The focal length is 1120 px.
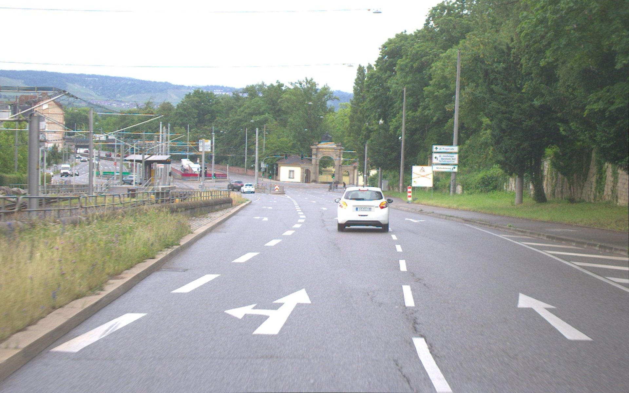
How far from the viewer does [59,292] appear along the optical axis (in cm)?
1257

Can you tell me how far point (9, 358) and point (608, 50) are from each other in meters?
31.6

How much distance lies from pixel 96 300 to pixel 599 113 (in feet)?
90.6

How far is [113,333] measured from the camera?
1170 cm

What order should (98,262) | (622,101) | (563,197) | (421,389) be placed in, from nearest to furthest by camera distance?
(421,389)
(98,262)
(622,101)
(563,197)

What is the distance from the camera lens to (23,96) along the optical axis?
45.0m

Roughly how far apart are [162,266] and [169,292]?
3.15 meters

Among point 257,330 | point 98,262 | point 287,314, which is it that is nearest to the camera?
point 257,330

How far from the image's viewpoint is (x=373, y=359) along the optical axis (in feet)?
33.1

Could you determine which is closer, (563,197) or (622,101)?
(622,101)

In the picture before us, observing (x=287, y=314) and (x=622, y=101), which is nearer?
(x=287, y=314)

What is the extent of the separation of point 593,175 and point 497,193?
861 inches

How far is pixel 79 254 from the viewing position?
15225mm

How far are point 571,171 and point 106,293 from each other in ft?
141

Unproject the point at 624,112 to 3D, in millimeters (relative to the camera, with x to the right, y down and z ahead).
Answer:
(9565, -2431, 34400)

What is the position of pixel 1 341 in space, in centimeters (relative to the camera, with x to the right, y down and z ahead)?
(-263, 125, 947)

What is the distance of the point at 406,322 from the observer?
42.7ft

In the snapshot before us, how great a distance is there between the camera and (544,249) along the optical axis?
28.9 metres

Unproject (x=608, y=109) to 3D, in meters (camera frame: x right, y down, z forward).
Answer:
(9.21, -2.58, 34.89)

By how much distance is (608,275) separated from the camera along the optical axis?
20.2 metres

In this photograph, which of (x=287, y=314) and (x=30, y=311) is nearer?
(x=30, y=311)

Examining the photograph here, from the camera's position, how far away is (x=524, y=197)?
67432 mm

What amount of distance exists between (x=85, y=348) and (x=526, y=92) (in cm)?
4905
